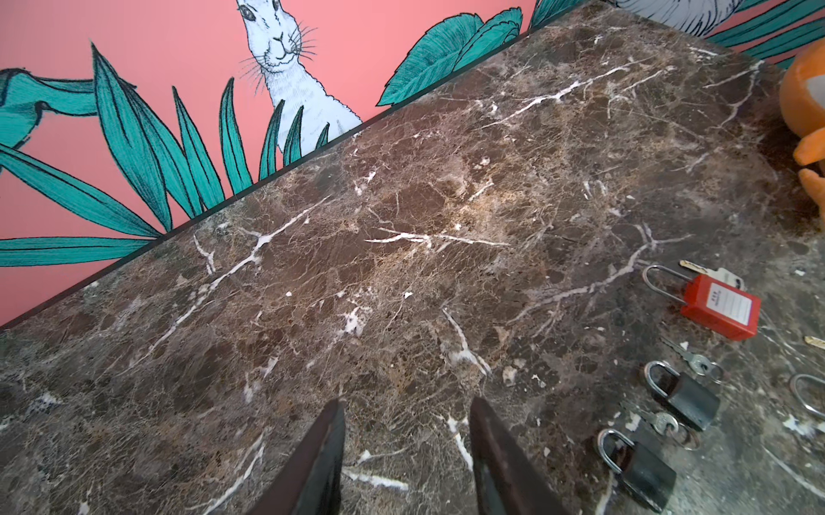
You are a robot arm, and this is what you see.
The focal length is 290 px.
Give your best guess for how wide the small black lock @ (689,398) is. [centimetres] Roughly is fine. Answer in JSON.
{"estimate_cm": 3}

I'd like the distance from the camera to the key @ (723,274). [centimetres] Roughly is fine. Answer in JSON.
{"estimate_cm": 29}

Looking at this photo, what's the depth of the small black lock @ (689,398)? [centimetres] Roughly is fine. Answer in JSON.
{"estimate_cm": 24}

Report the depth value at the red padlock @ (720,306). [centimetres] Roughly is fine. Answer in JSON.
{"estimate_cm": 26}

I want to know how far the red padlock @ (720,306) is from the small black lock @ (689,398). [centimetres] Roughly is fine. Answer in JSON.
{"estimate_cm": 9}

